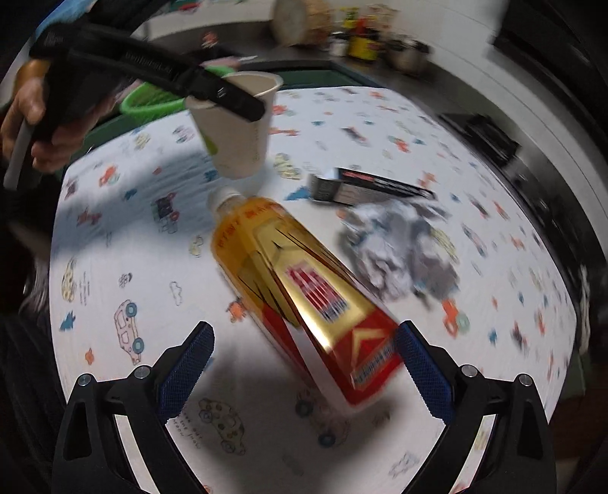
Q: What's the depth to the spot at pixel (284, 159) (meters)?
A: 0.267 m or so.
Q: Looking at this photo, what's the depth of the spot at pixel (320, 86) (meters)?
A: Around 0.732 m.
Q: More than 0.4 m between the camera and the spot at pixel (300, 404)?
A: Nope
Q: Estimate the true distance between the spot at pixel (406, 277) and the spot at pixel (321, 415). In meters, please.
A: About 0.131 m, straight-line.
